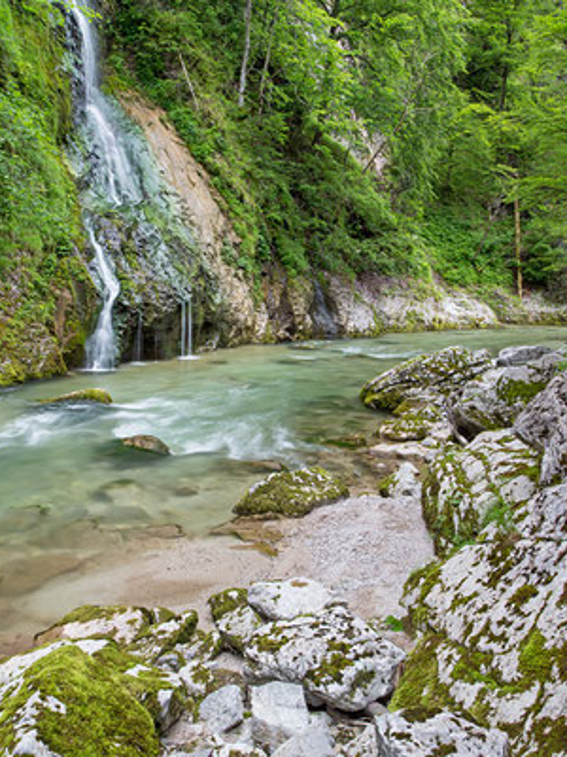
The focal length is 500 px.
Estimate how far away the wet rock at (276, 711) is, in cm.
194.3
